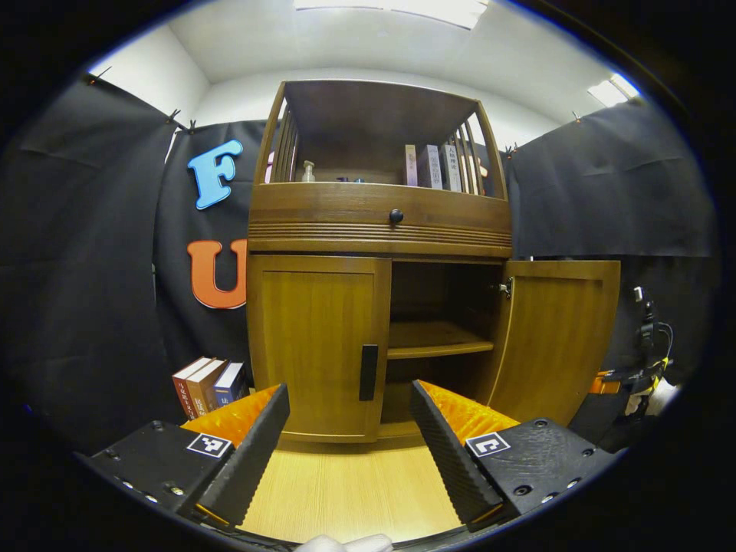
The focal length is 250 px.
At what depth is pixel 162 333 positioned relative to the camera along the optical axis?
28.81 inches

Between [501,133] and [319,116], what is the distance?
3.759ft

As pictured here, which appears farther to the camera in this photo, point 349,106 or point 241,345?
point 241,345

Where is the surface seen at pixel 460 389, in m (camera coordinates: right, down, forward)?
(0.279, 0.379, 0.623)

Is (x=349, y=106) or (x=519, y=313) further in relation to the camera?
(x=349, y=106)

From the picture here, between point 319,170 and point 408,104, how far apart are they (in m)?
0.396

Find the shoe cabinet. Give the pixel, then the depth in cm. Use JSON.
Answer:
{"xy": [377, 231], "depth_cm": 44.4}

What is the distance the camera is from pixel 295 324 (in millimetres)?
431

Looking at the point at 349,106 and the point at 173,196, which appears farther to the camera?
the point at 173,196

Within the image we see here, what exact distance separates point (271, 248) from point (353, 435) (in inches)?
19.85

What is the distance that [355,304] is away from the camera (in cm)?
44.6

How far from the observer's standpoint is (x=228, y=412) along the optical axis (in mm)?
94

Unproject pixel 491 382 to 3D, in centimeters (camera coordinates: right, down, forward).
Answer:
(29.5, 28.3, 47.5)

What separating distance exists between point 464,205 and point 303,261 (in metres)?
0.349

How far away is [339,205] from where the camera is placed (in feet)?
1.431

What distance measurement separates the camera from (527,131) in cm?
110.2

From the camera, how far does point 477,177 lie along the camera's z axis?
0.595 m

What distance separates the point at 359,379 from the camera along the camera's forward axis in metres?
0.454
